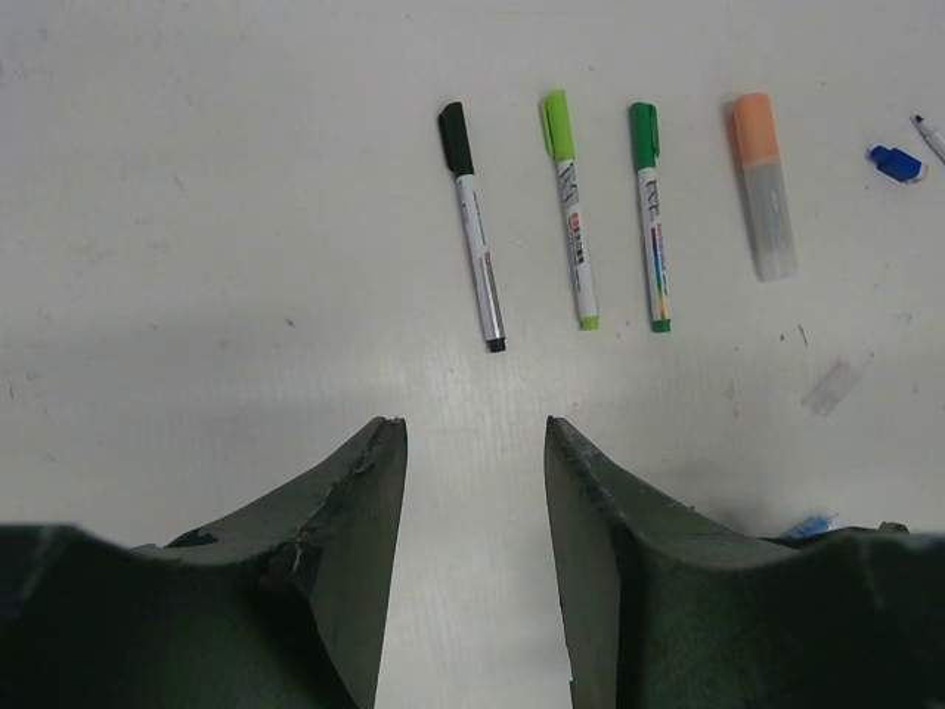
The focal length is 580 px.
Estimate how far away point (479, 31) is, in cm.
33.7
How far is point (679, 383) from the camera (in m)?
0.355
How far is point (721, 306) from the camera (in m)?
0.364
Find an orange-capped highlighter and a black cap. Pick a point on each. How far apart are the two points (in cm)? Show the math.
Orange-capped highlighter: at (775, 259), depth ~ 36.3 cm
Black cap: at (454, 133), depth ~ 32.2 cm
Offset across the image ~ 21.1 cm
Depth offset = 36.3 - 32.2 = 4.1 cm
Total distance = sqrt(offset across the image**2 + depth offset**2) = sqrt(21.1**2 + 4.1**2) = 21.5 cm
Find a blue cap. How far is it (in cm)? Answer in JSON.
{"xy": [894, 163], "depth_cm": 39.0}
